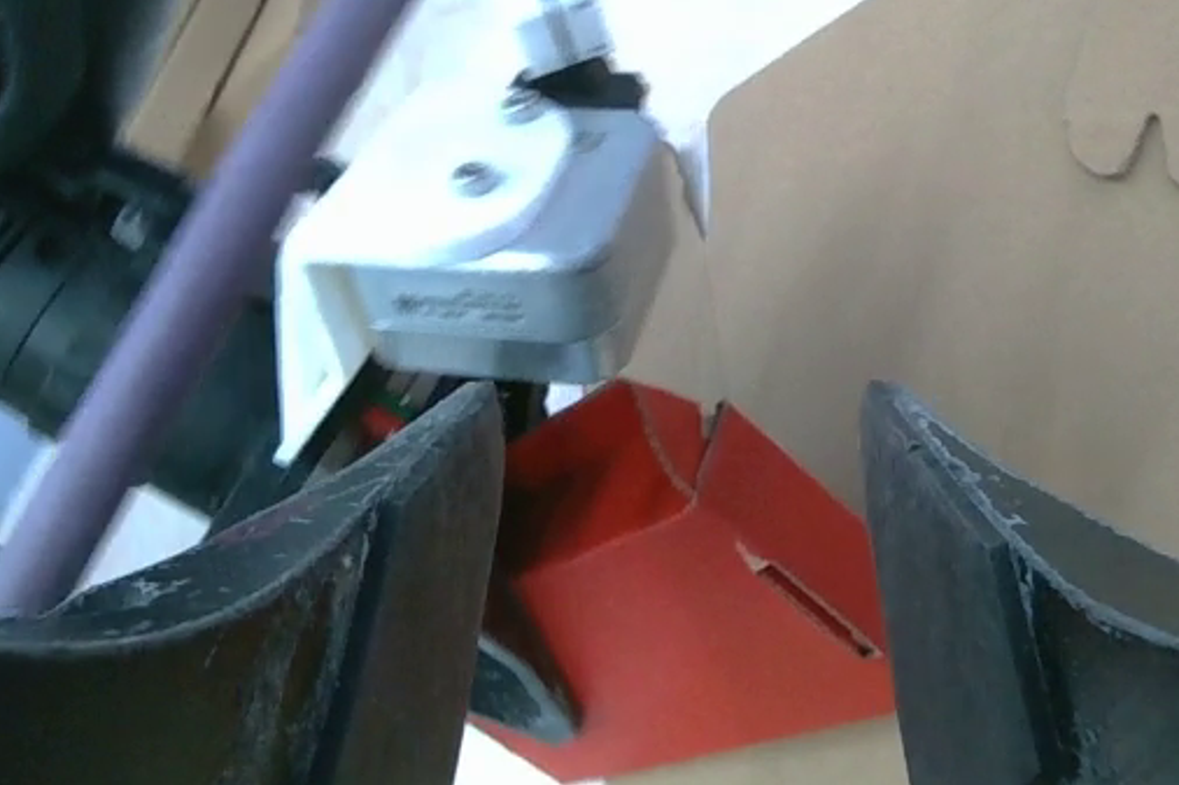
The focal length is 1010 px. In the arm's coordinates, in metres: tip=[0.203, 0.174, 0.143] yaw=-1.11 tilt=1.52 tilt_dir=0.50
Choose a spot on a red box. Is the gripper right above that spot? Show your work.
Red box: at (683, 555)
Spot straight below the gripper: (682, 399)
Error right in the image ≈ -0.041 m
Error up in the image ≈ 0.001 m
Image right, in the arm's axes = (cos(yaw), sin(yaw)) = (cos(-1.11), sin(-1.11)) = (0.445, -0.896)
Image up, in the arm's axes = (-sin(yaw), cos(yaw)) = (0.896, 0.445)
Move = error right × image right + error up × image up = -0.041 × (0.445, -0.896) + 0.001 × (0.896, 0.445) = (-0.017, 0.037) m
Goal = tip + move = (0.203, 0.174) + (-0.017, 0.037) = (0.186, 0.211) m
Distance to move = √((-0.017)² + 0.037²) = 0.041 m
Lined up (within 0.02 m)? 0.041 ≥ 0.02, so no
